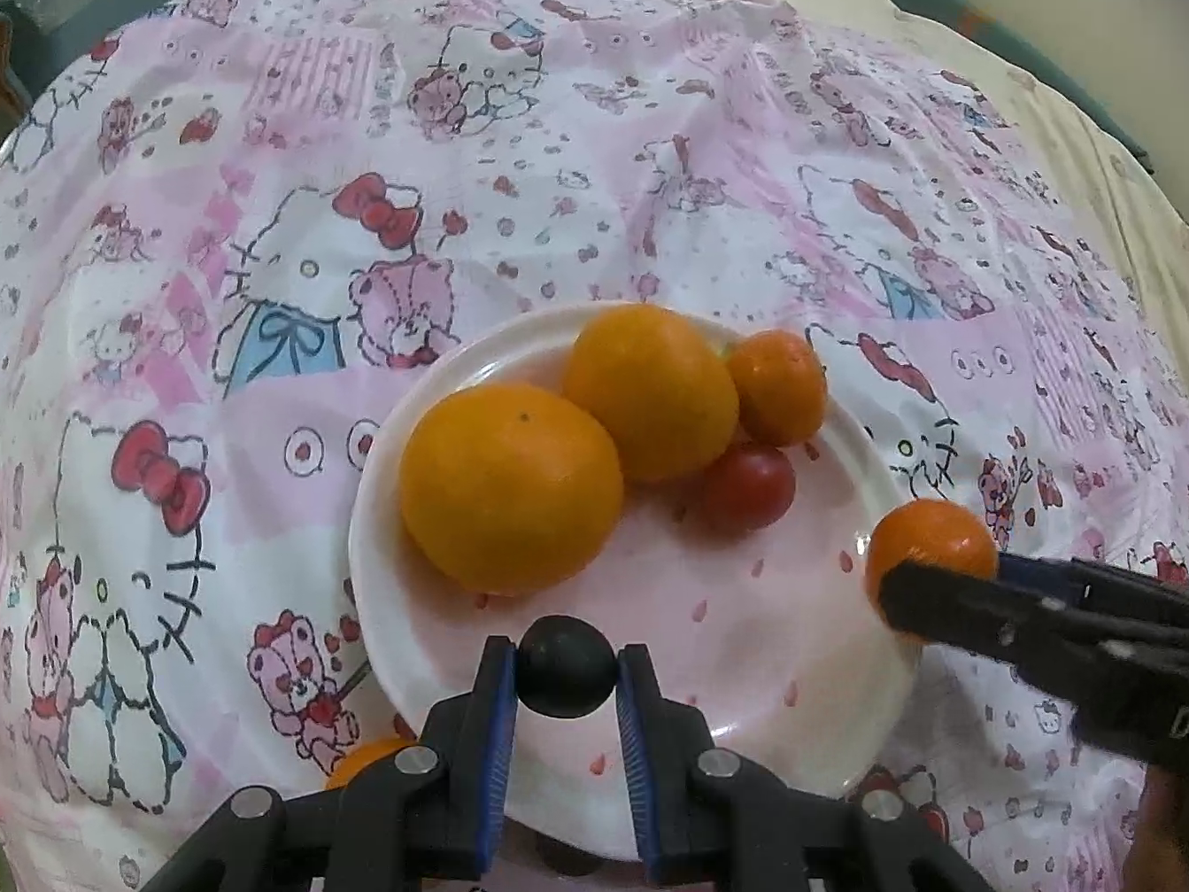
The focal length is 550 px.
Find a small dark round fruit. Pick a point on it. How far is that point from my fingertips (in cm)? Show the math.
Where the fingertips would meet: at (562, 663), depth ≈ 13.1 cm
Small dark round fruit: at (566, 682), depth ≈ 11.0 cm
Forward = object depth - fingertip depth = 11.0 - 13.1 = -2.1 cm
Right of the fingertips ≈ 0.1 cm
Down from the fingertips ≈ -0.1 cm
Straight-line distance = √(forward² + right² + down²) = √((-2.1)² + 0.1² + (-0.1)²) = 2.1 cm
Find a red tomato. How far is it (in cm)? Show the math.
Position in the image: (749, 486)
Opposite edges: (747, 444), (747, 531)
Size in pixels = 531 - 444 = 87 px
True size ≈ 3.1 cm
Distance from the camera = focal length × true size / size in pixels = 550 × 3.1 / 87 = 19.6 cm
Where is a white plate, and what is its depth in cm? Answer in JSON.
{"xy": [746, 652], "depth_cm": 17.9}
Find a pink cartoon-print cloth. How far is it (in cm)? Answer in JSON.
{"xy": [205, 395], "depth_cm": 17.2}
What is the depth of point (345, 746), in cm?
14.6
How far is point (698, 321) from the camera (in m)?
0.208
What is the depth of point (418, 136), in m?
0.254
